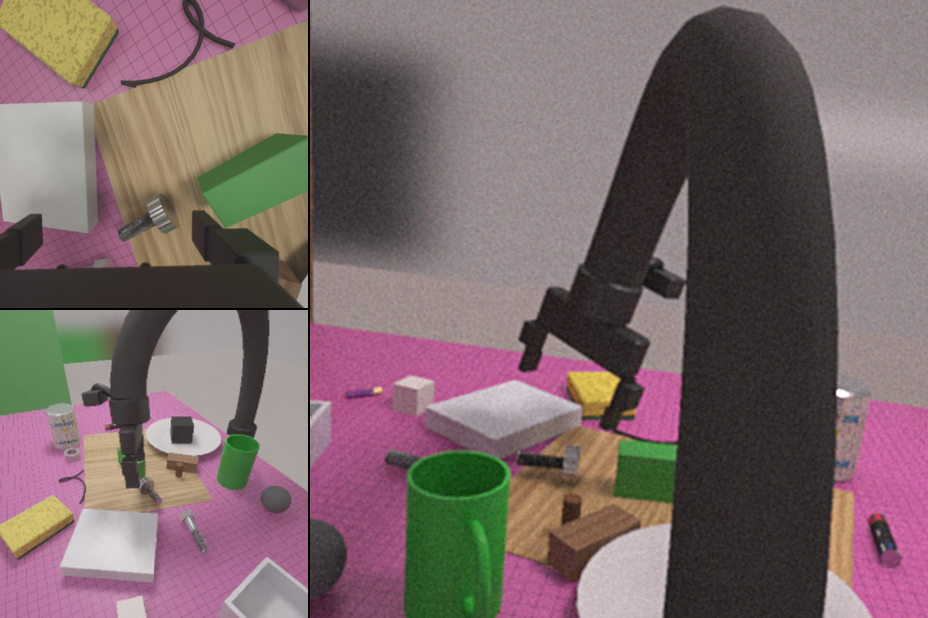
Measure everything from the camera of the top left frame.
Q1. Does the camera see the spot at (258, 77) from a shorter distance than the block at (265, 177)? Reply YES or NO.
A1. NO

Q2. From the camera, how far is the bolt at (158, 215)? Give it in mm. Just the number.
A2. 174

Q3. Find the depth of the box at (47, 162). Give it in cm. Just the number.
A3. 19

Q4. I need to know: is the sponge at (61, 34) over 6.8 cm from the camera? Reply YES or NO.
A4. YES

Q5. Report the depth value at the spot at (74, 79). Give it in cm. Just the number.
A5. 18

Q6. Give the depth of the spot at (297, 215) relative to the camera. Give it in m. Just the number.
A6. 0.19

